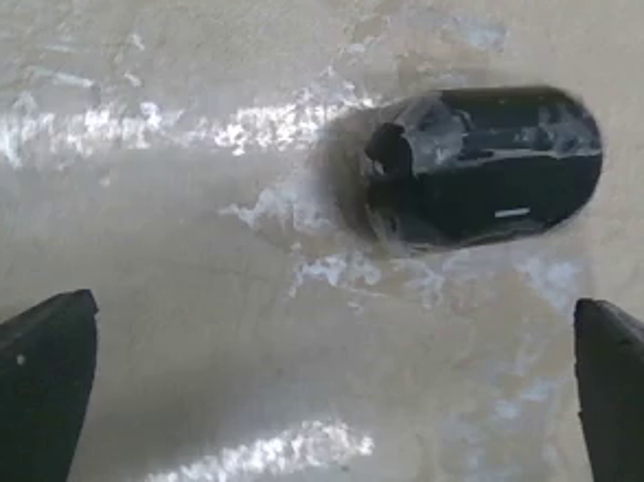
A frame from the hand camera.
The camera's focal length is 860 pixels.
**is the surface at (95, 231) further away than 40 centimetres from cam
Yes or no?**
No

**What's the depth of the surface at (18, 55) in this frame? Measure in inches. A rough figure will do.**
7 inches

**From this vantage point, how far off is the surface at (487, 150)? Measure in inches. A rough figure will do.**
8 inches

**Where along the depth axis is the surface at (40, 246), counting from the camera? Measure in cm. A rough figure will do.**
18 centimetres

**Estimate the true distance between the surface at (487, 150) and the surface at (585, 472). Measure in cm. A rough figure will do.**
10 centimetres

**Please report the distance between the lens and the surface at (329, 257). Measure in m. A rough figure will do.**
0.21 metres

